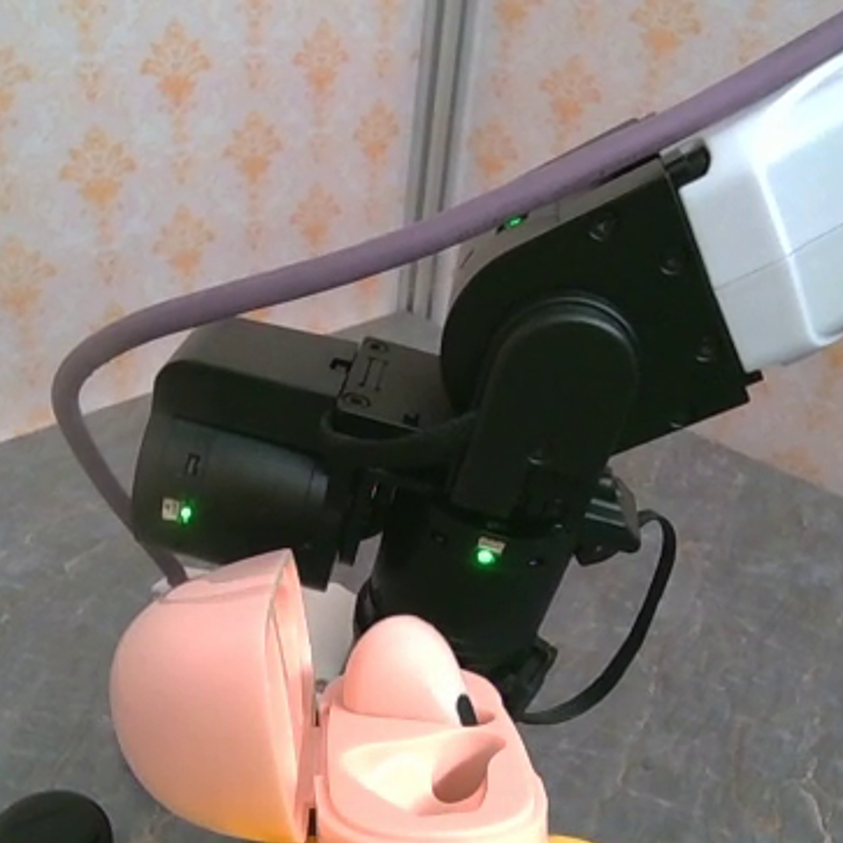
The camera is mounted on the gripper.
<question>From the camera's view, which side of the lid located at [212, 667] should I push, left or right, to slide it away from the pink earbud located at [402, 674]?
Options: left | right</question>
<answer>right</answer>
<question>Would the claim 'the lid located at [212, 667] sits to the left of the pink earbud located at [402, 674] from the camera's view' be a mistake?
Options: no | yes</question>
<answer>no</answer>
